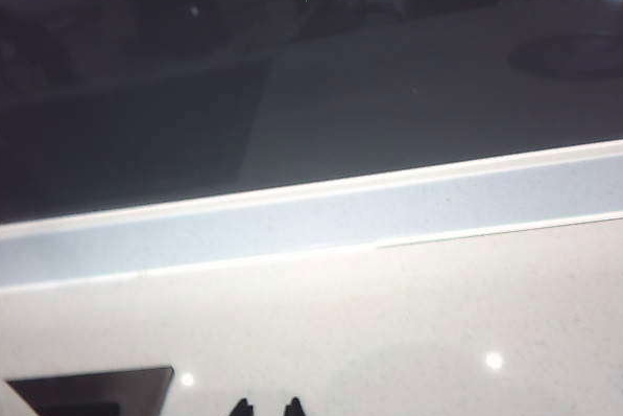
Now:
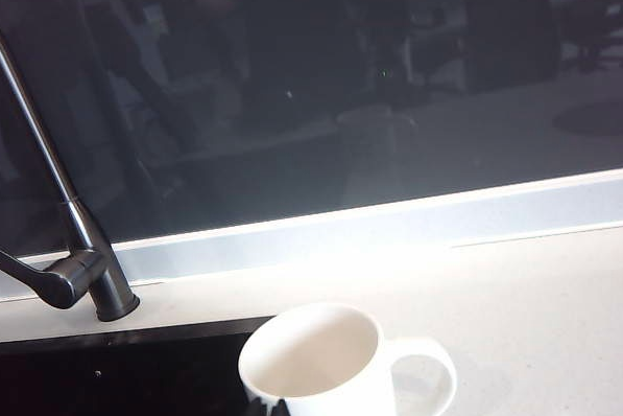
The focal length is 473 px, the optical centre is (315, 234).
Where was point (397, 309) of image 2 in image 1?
[300, 362]
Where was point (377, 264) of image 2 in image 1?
[277, 274]
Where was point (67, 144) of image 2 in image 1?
out of view
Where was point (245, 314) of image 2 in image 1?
[69, 365]
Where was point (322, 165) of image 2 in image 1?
[190, 127]
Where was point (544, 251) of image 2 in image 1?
[507, 257]
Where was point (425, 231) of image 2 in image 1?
[345, 226]
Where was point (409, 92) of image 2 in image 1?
[319, 13]
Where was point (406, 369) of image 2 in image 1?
out of view
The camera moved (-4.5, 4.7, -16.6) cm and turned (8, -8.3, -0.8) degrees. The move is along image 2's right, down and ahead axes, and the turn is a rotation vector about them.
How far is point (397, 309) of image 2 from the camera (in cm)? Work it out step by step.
Same point in image 1: (300, 362)
Lens distortion: small
Without the rotation = (300, 362) rotated by (-8, 8.3, 0.8) degrees = (367, 438)
Parallax in y = 438 - 309 = 129 px
Pixels from centre = 438 - 234 = 204 px
Depth = (focal length × move down - pixels from centre × move ahead) / parallax = (473 × 4.7 - 204 × (-16.6)) / 129 = (2223.1 - (-3386.4)) / 129 = 5609.5 / 129 = 43.5 cm
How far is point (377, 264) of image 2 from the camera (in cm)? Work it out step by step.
Same point in image 1: (277, 274)
Lens distortion: small
Without the rotation = (277, 274) rotated by (-8, 8.3, 0.8) degrees = (345, 342)
Parallax in y = 342 - 264 = 78 px
Pixels from centre = 342 - 234 = 108 px
Depth = (focal length × move down - pixels from centre × move ahead) / parallax = (473 × 4.7 - 108 × (-16.6)) / 78 = (2223.1 - (-1792.8)) / 78 = 4015.9 / 78 = 51.5 cm
